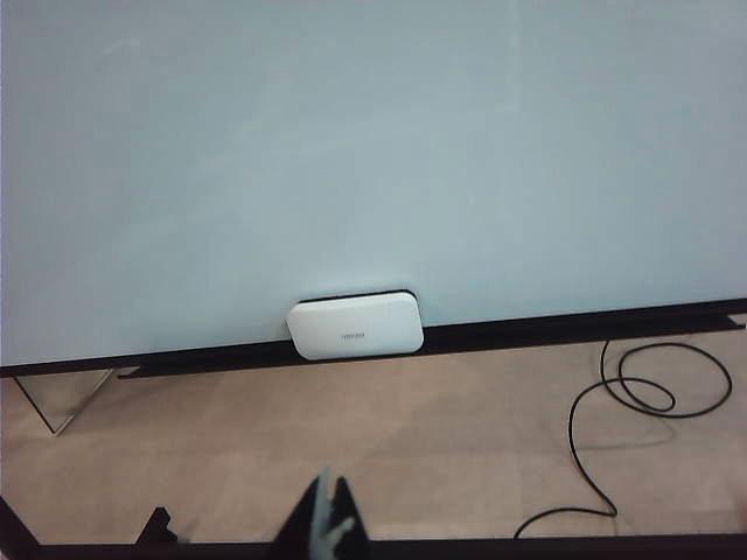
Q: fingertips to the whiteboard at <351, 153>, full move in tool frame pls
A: left: 22mm, then down: 61mm, then forward: 370mm
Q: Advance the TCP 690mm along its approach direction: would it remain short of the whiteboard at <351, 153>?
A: no
